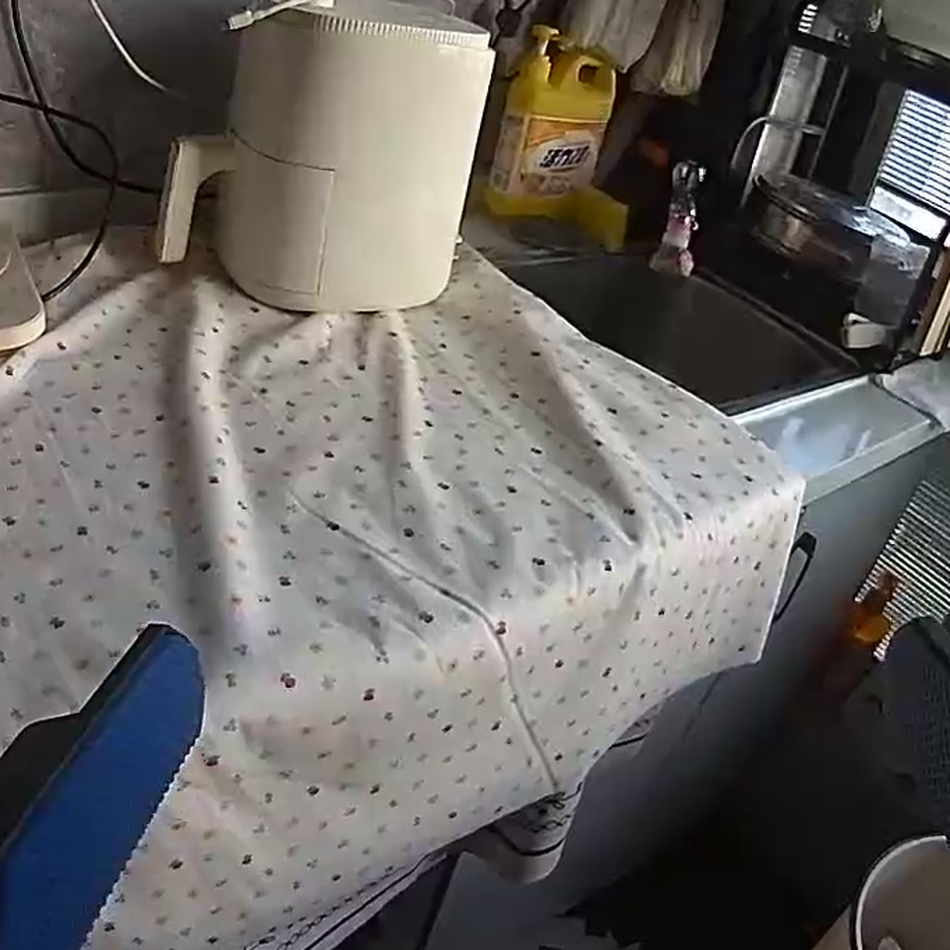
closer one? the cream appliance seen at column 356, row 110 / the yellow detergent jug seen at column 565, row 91 In the comparison between the cream appliance seen at column 356, row 110 and the yellow detergent jug seen at column 565, row 91, the closer to the camera is the cream appliance.
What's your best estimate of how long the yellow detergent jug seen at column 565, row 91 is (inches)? A ruler laid along the yellow detergent jug seen at column 565, row 91 would read about 8.6 inches.
